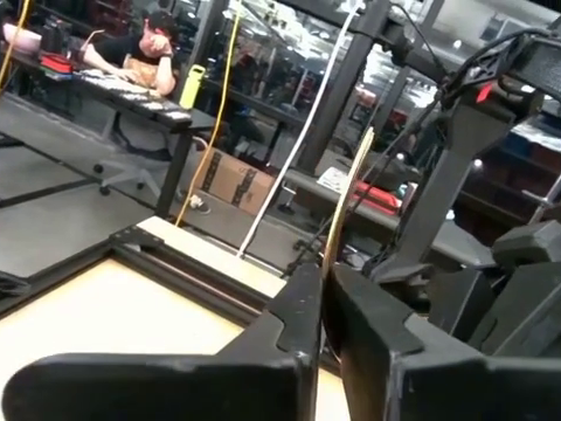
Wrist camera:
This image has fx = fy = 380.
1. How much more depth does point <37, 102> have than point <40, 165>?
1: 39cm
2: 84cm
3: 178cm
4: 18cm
2: 84cm
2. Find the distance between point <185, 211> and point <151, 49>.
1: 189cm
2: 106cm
2: 106cm
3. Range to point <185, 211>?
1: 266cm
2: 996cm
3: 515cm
1: 266cm
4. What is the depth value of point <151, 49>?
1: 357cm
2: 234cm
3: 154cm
2: 234cm
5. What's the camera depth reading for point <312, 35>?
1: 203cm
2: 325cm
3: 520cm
2: 325cm
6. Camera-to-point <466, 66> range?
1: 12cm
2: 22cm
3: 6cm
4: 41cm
4: 41cm
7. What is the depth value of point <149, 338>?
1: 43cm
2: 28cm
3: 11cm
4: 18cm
1: 43cm
